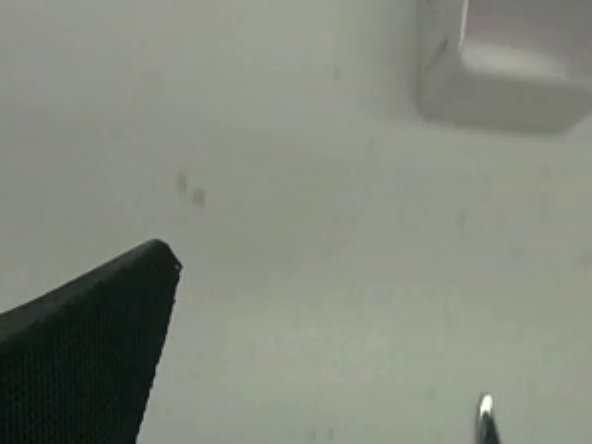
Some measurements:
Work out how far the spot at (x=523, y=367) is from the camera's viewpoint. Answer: 40.0 cm
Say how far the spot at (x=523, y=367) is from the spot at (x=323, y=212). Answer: 13.2 cm
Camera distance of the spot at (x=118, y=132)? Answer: 40.6 cm
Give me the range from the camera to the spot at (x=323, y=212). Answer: 40.9 cm
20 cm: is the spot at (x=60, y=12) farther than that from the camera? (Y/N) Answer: Y
